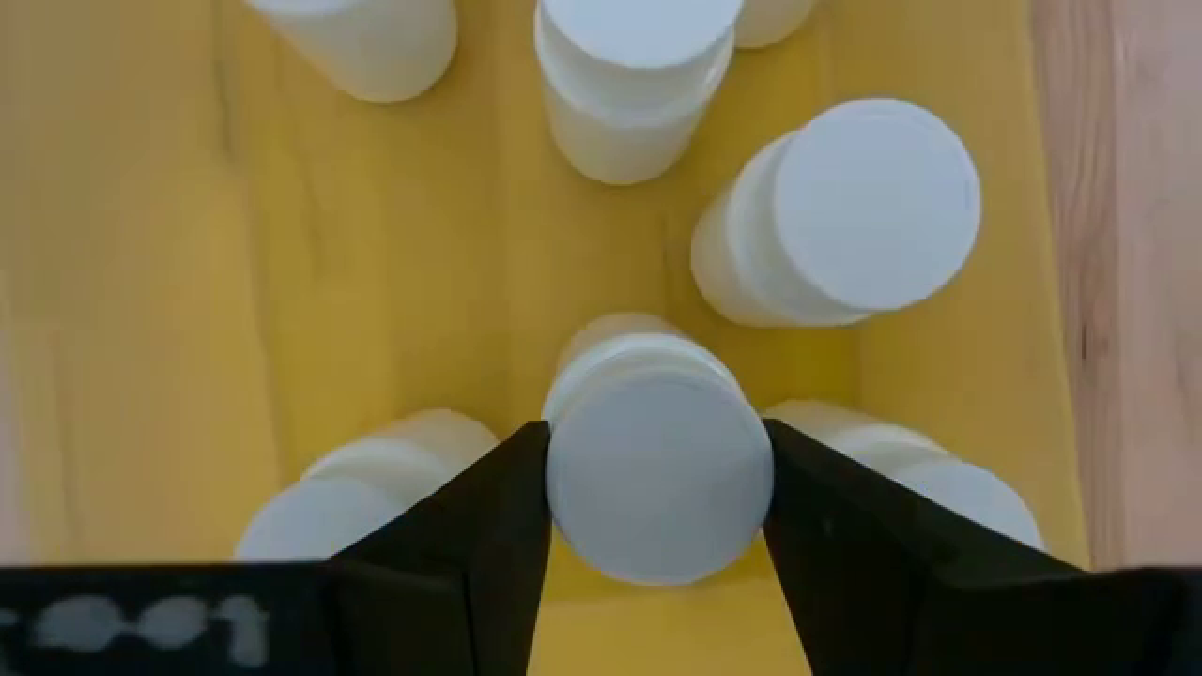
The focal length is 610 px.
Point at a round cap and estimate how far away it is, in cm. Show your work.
Position in the image: (878, 184)
Edges: (877, 100), (877, 310)
Span in the image = 310 − 100 = 210 px
True span ≈ 3.5 cm
Distance from the camera = focal length × true span / span in the image = 610 × 3.5 / 210 = 10.2 cm
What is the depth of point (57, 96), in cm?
17.1
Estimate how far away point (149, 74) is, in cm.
17.0
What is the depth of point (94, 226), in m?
0.17
